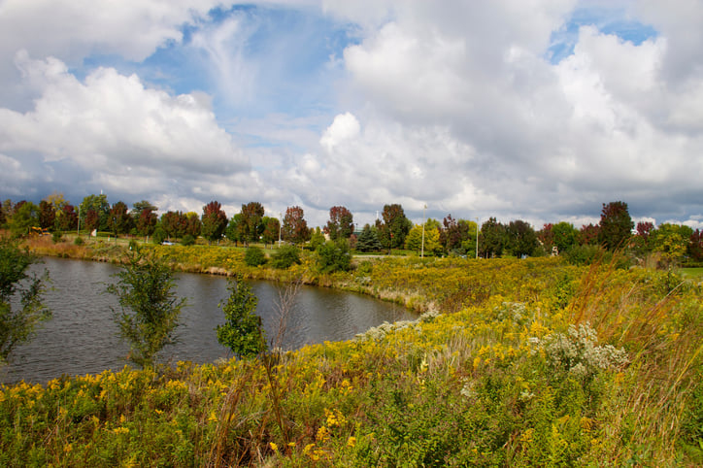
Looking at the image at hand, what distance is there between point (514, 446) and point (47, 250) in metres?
48.4

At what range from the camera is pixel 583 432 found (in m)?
2.55

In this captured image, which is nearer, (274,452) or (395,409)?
(395,409)

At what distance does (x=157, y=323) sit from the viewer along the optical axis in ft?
23.6

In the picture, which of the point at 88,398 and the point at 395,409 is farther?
the point at 88,398

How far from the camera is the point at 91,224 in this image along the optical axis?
57531 mm

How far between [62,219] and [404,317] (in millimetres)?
63739

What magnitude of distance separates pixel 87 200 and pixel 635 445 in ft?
310

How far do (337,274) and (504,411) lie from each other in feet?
85.6

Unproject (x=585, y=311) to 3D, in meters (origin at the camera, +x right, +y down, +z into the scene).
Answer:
(3.31, 1.09, 5.41)

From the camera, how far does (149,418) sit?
365 centimetres

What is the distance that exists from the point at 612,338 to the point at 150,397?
5632 millimetres

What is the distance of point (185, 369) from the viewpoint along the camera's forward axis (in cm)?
665

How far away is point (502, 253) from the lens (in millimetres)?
50906

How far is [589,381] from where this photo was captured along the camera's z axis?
351 cm

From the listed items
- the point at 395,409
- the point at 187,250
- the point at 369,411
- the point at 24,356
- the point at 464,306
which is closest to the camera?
the point at 395,409

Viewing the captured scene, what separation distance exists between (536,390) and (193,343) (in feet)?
34.5

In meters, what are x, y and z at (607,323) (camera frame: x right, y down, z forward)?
(3.41, 1.20, 5.11)

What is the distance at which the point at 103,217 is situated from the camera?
6950 cm

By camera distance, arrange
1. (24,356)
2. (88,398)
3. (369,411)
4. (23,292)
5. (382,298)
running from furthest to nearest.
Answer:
1. (382,298)
2. (24,356)
3. (23,292)
4. (88,398)
5. (369,411)

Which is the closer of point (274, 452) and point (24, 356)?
point (274, 452)

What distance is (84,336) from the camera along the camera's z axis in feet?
37.5

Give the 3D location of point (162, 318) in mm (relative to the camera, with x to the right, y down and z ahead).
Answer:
(-3579, 1610, 7258)
